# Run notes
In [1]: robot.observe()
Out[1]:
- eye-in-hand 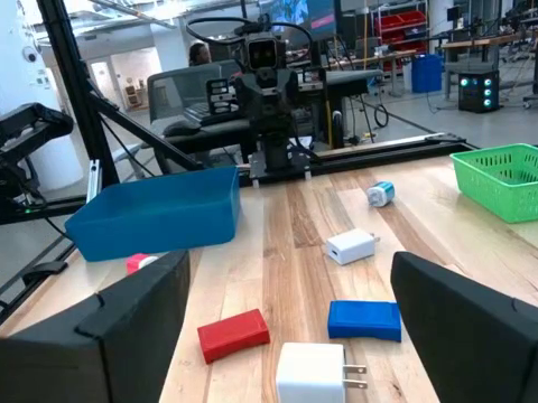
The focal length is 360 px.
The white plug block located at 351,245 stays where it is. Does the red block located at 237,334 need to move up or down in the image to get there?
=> up
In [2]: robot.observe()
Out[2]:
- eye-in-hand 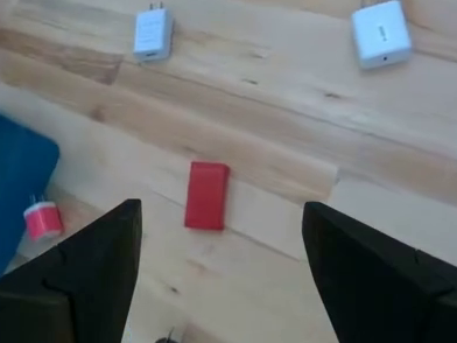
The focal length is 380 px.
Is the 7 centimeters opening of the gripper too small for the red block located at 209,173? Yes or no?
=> no
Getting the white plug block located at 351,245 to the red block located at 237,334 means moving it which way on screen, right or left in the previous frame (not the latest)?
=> left
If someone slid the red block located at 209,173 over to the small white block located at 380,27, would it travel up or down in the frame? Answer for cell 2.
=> up
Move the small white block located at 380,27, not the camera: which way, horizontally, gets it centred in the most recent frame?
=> left
